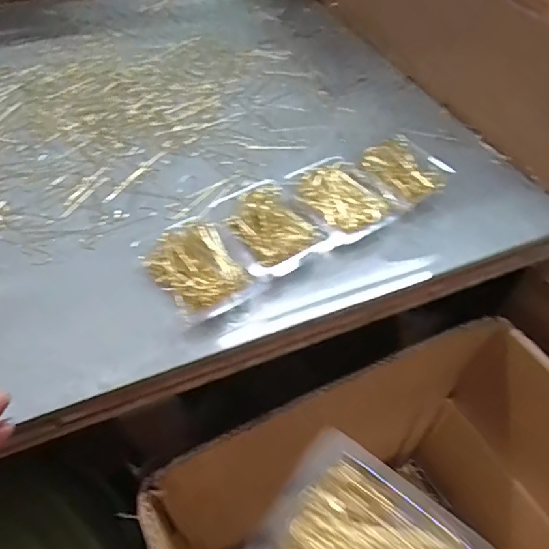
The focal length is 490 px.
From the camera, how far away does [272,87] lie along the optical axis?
52.5cm

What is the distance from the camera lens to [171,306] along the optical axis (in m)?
0.333

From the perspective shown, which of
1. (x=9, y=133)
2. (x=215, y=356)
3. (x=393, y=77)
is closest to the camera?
(x=215, y=356)

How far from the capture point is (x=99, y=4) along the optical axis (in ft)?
2.101

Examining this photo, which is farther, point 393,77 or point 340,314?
point 393,77

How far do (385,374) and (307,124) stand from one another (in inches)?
9.75

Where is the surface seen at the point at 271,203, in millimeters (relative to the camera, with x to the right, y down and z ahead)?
(-2, -55, 379)

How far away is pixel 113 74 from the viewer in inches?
20.90

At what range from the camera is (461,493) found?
0.565 metres

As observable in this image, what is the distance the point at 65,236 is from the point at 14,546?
0.308 m

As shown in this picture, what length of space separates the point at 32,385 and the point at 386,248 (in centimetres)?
26.1

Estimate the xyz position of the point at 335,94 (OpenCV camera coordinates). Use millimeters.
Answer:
(65, -191, 518)

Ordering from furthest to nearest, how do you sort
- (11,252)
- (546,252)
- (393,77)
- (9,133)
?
(393,77)
(9,133)
(546,252)
(11,252)

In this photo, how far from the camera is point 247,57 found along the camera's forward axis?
1.848 ft

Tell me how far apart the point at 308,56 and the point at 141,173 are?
0.274 meters

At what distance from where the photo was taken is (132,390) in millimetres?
297

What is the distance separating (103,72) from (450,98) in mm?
370

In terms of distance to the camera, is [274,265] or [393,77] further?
[393,77]

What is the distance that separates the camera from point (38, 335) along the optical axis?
0.325m

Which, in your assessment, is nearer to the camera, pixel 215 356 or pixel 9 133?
pixel 215 356

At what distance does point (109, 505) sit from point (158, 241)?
0.311 metres

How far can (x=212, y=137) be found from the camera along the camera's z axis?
0.462m

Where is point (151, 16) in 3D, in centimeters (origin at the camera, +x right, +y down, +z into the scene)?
(-15.9, -33.3, 63.3)
